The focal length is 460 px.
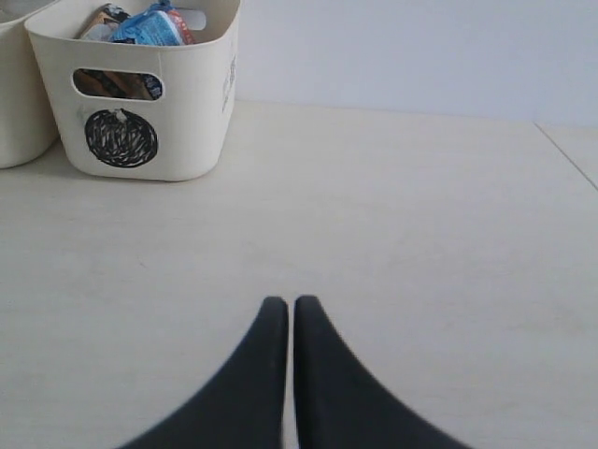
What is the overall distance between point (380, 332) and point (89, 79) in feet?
1.16

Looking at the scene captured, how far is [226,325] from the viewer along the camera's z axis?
332 millimetres

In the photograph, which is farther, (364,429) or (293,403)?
(293,403)

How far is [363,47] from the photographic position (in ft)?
2.01

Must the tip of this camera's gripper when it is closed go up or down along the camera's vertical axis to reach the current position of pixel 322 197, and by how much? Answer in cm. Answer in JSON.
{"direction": "up", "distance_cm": 4.0}

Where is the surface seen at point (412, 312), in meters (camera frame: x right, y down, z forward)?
(0.088, 0.082, 0.356)

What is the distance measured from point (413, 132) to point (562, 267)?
0.27m

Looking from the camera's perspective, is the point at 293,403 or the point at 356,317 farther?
the point at 356,317

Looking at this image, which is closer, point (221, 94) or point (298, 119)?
point (221, 94)

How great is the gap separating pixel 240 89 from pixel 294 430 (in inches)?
19.29

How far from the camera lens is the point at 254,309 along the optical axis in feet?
1.14

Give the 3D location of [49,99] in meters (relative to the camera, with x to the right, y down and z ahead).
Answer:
(-0.230, -0.099, 0.432)

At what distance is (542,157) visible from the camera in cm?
58.1

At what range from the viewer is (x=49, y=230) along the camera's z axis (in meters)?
0.40

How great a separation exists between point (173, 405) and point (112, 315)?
88 mm

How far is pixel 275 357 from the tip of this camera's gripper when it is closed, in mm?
35

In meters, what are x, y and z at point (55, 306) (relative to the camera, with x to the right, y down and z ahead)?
(-0.176, 0.073, 0.337)

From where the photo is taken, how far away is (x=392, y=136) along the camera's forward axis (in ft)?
1.98

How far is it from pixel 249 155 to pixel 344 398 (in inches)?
18.77

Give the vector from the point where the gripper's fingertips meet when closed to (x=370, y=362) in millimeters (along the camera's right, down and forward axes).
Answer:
(50, 75, 196)

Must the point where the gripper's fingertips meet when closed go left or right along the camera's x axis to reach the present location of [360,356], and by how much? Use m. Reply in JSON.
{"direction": "right", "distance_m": 0.044}

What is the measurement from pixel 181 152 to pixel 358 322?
9.33 inches

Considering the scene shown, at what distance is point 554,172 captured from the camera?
1.811 feet

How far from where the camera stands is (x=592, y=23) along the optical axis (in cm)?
58.5

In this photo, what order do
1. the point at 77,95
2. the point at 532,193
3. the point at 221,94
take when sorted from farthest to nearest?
the point at 532,193
the point at 221,94
the point at 77,95

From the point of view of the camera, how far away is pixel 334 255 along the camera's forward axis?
15.84 inches

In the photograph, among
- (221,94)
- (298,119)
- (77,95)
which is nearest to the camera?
(77,95)
